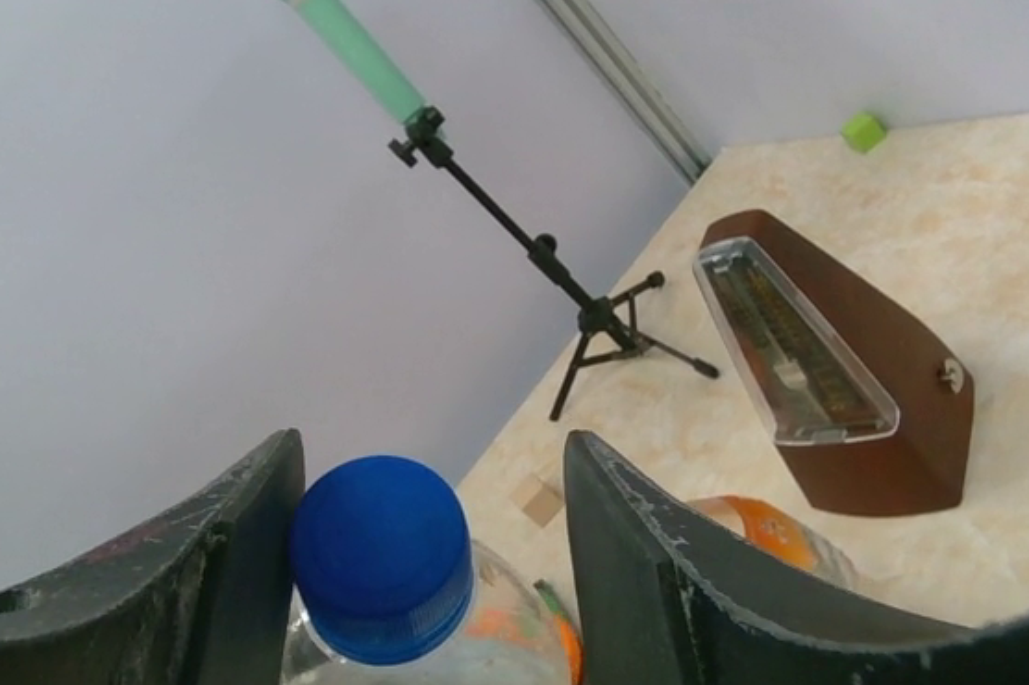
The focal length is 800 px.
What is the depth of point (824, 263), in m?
0.443
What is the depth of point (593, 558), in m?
0.117
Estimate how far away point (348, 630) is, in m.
0.122
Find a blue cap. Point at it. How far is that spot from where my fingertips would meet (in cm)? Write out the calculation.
Where the fingertips would meet: at (436, 445), depth ≈ 14.9 cm
Blue cap: at (378, 541), depth ≈ 12.7 cm
Ahead = object depth - fingertip depth = 12.7 - 14.9 = -2.2 cm
Right of the fingertips ≈ -0.9 cm
Down from the fingertips ≈ 1.2 cm
Total distance = √(ahead² + right² + down²) = √((-2.2)² + (-0.9)² + 1.2²) = 2.7 cm
